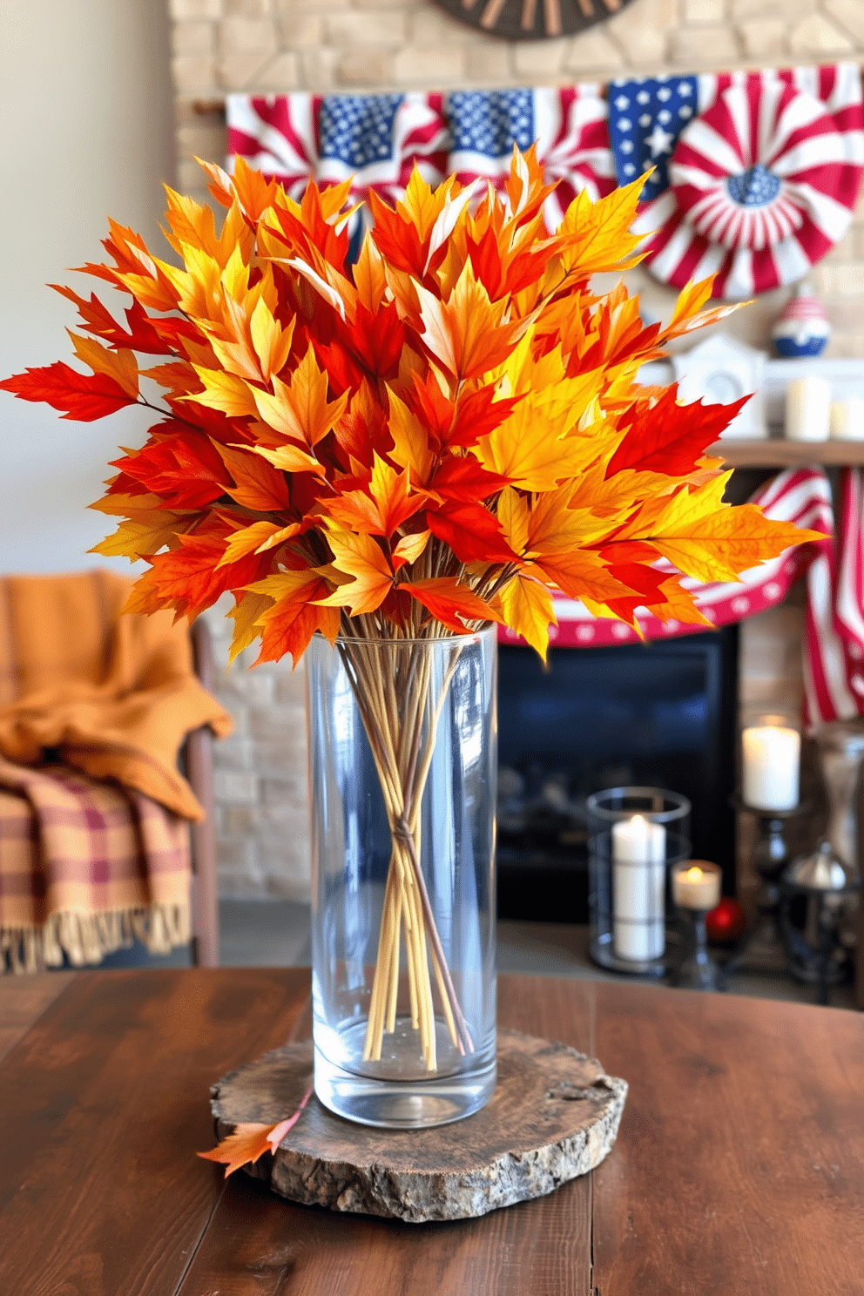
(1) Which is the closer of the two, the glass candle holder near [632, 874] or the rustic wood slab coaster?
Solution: the rustic wood slab coaster
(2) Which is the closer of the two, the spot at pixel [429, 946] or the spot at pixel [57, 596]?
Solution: the spot at pixel [429, 946]
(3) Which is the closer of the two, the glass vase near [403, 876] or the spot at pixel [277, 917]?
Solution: the glass vase near [403, 876]
